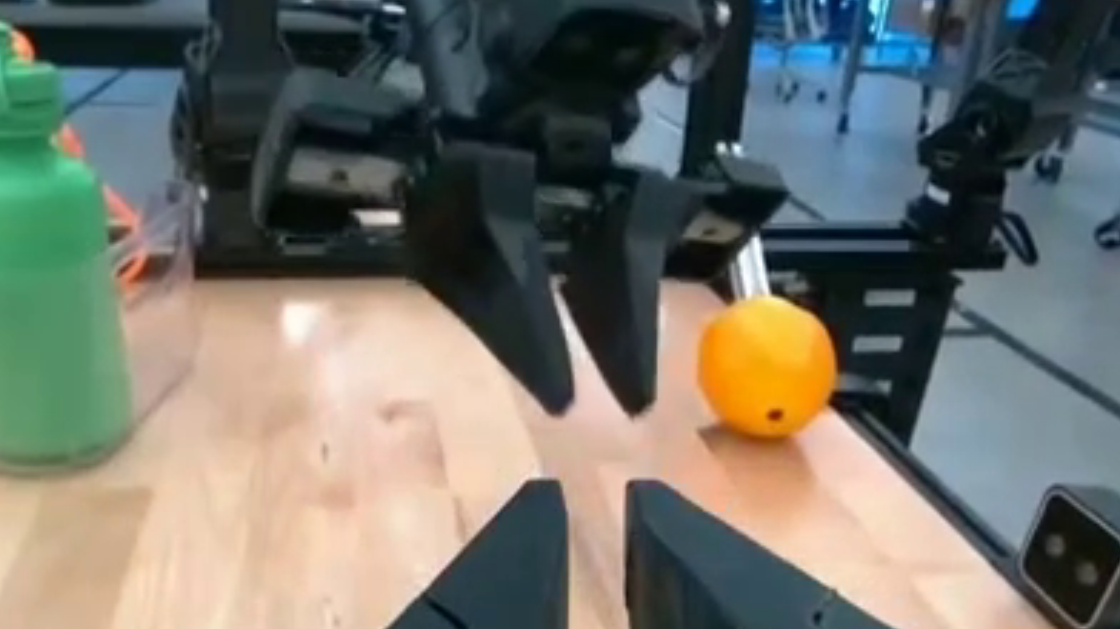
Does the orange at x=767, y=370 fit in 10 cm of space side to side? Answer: Yep.
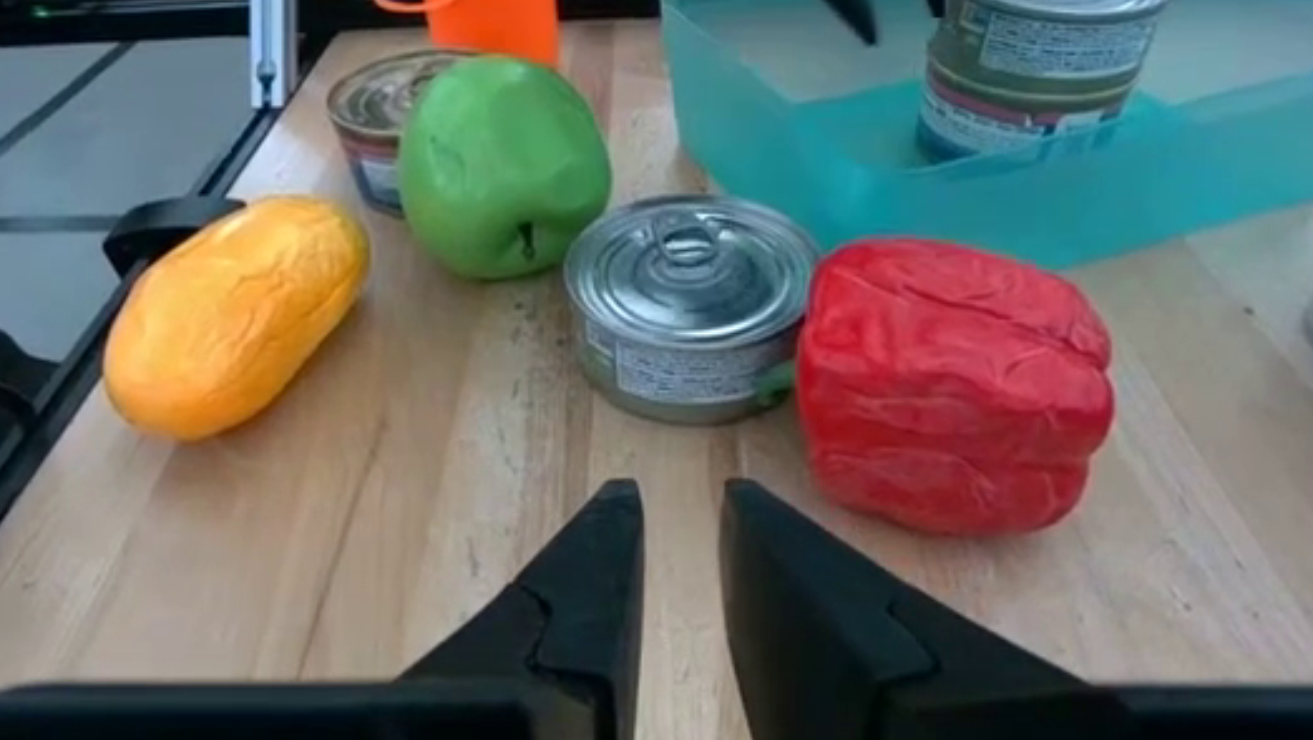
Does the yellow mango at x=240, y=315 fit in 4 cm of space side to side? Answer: Nope.
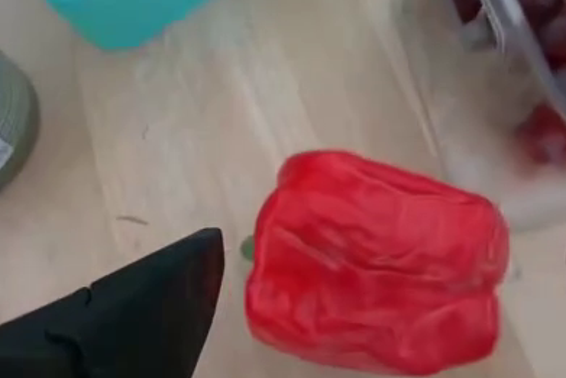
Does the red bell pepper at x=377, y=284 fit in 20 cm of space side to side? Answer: Yep.
